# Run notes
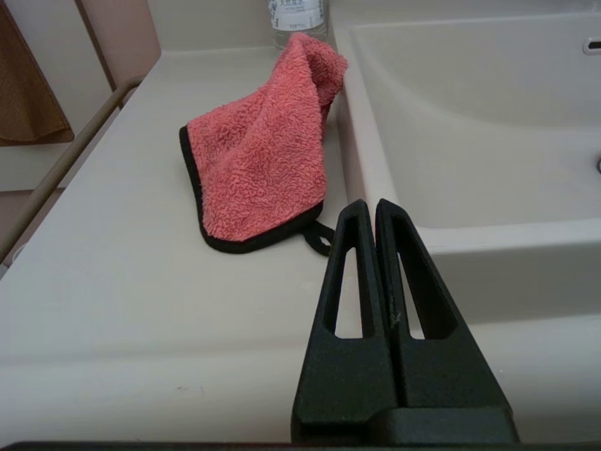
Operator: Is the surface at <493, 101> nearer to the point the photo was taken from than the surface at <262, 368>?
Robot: No
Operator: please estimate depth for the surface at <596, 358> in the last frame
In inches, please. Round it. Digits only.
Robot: 7
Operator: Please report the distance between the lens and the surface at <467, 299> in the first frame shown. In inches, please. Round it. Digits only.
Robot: 7
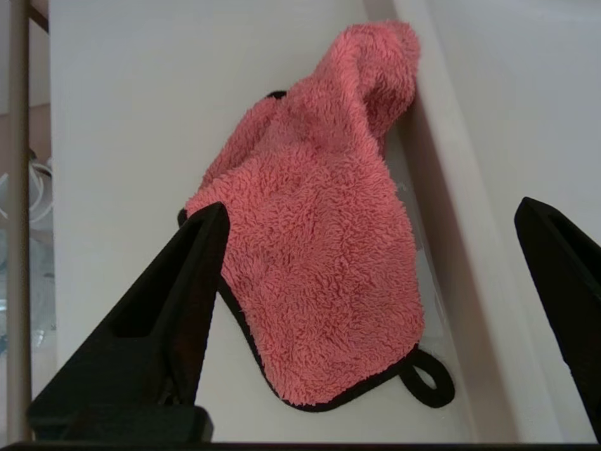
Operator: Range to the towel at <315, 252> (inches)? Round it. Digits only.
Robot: 7
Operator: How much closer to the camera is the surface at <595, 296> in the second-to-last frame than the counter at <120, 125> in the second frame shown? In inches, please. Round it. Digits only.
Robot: 4
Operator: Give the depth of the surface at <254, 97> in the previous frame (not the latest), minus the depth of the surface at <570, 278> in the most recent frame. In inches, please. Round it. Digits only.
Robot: 8
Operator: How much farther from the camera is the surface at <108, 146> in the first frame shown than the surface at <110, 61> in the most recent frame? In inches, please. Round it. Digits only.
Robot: 3
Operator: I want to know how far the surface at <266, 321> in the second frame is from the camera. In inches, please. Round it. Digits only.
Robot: 8
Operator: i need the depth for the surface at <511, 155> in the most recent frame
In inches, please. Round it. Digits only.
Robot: 10
